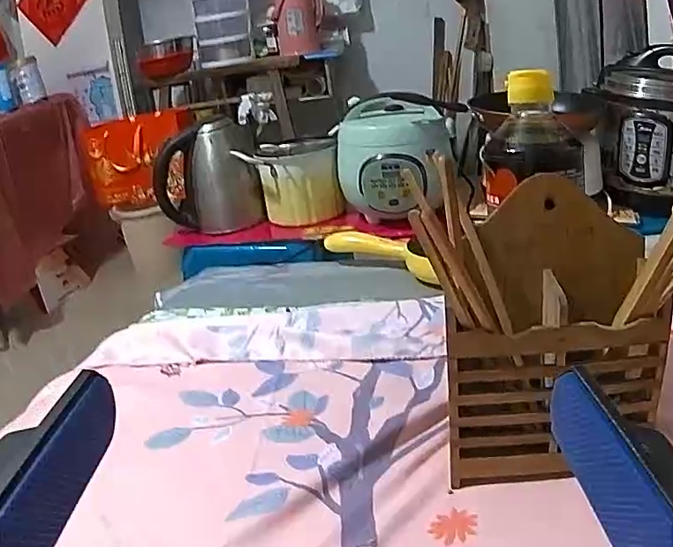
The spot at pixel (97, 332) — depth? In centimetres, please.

170.9 centimetres

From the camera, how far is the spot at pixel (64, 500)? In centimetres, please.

8.5 centimetres

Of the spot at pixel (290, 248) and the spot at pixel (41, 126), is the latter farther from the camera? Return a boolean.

true

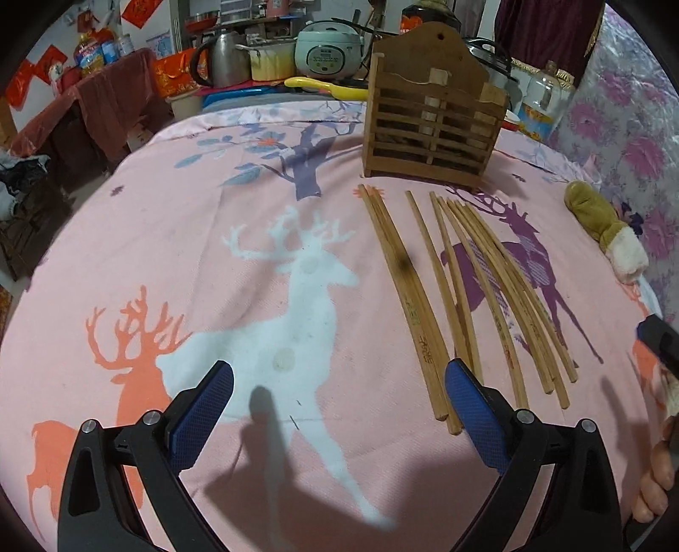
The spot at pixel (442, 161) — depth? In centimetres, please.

25.2 centimetres

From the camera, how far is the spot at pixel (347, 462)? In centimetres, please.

10.9 centimetres

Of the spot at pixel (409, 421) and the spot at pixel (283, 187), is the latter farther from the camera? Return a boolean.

true

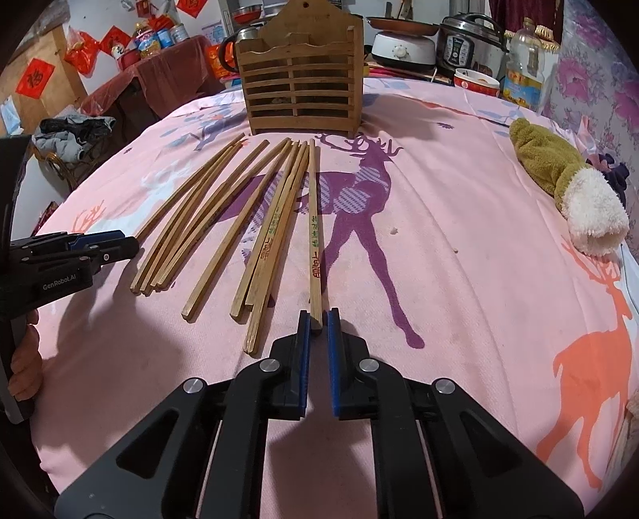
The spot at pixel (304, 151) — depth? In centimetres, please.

23.5 centimetres

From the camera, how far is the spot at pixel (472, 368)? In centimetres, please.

9.8 centimetres

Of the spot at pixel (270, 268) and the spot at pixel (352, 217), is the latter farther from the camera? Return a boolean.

true

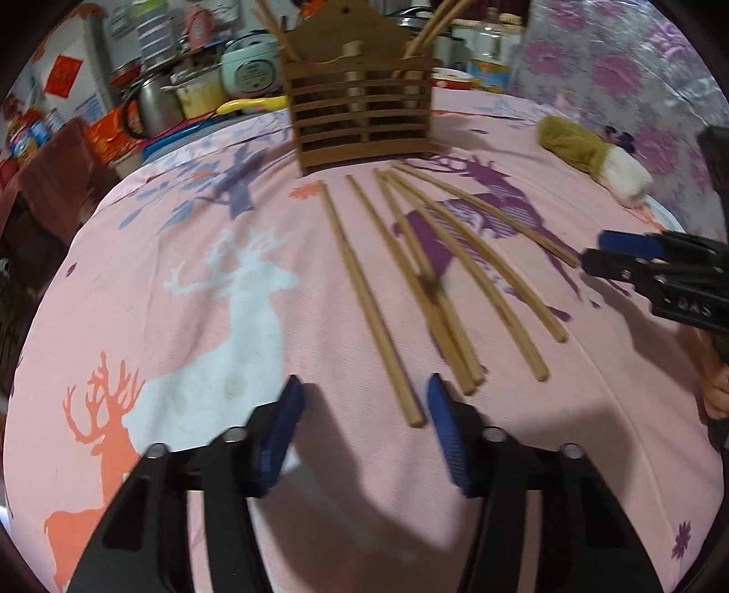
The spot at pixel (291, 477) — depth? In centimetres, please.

10.0 centimetres

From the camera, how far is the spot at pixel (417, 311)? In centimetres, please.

14.8 centimetres

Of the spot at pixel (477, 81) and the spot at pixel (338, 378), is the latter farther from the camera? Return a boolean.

false

